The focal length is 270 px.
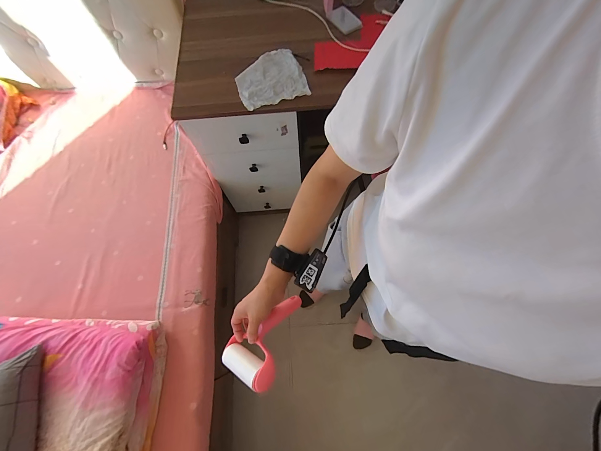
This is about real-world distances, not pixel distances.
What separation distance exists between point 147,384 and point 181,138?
0.911 metres

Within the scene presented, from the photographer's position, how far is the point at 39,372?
0.689m

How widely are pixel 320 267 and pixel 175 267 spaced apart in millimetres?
714

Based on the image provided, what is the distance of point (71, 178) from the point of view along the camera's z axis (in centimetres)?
110.2

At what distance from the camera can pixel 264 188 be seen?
1.170m

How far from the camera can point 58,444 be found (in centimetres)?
64.4

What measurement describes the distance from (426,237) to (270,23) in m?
0.923

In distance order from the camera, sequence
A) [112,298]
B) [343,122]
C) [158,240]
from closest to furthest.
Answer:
[343,122]
[112,298]
[158,240]

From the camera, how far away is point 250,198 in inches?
48.65

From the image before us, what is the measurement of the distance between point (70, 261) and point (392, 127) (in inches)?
48.64

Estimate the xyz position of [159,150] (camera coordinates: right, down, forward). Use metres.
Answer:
(-0.603, -0.321, 1.144)

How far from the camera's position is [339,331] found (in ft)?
4.075

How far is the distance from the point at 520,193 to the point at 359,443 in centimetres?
137.6

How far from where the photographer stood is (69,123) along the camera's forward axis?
49.85 inches

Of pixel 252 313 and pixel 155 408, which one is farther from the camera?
pixel 155 408

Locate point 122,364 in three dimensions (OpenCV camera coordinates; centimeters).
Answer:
(-45.2, 35.4, 68.4)

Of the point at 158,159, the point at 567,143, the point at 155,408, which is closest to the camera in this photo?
the point at 567,143

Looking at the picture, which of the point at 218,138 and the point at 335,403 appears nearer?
the point at 218,138

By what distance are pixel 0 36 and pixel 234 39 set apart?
101.0cm

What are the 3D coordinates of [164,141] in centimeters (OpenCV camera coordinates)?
(-58.2, -35.9, 115.1)

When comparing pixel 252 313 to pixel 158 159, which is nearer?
pixel 252 313

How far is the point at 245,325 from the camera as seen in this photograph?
50.4cm

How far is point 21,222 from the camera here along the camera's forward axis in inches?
40.52
